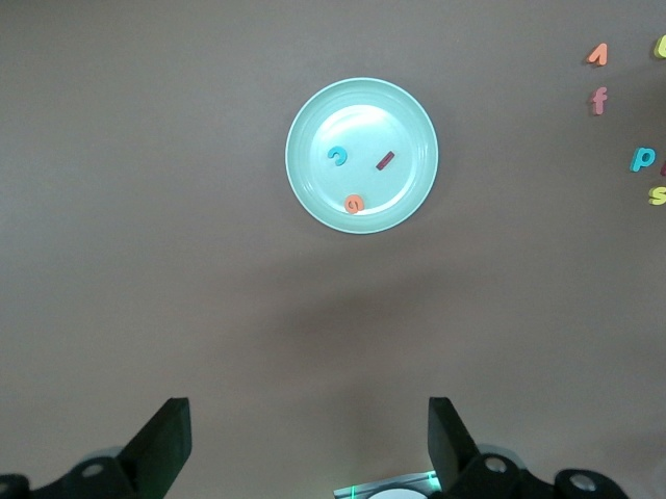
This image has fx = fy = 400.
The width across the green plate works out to 7.7 inches.
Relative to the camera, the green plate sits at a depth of 20.8 inches.
